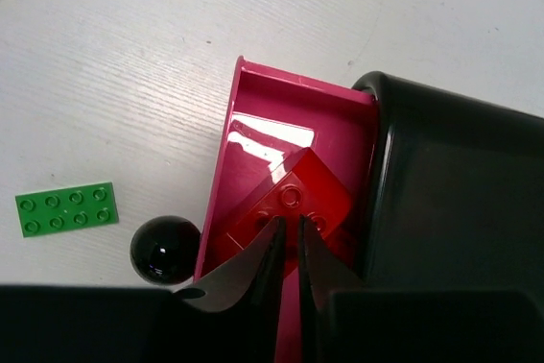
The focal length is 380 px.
the round dark knob horizontal side vs hand: Left.
approach-axis distance from fingertips to the green brick: 7.5 centimetres.
camera depth of the round dark knob: 15.4 centimetres.
side offset from the fingertips to the green brick: 18.5 centimetres left.
